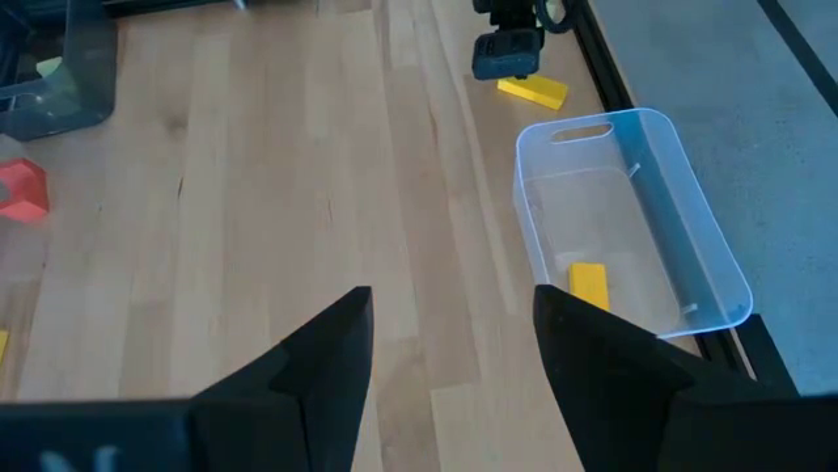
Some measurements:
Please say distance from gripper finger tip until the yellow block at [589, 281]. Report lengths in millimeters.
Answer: About 311 mm straight-line.
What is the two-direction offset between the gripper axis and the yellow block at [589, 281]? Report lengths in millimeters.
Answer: Shift 145 mm right and 117 mm down.
